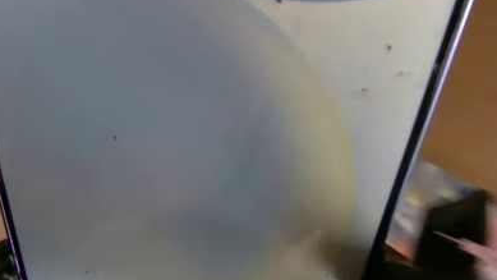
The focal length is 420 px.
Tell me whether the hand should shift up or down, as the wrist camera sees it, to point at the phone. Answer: Up.
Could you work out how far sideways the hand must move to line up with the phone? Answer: 0.3 centimeters to the right.
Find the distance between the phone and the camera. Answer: ~6.1 centimeters.
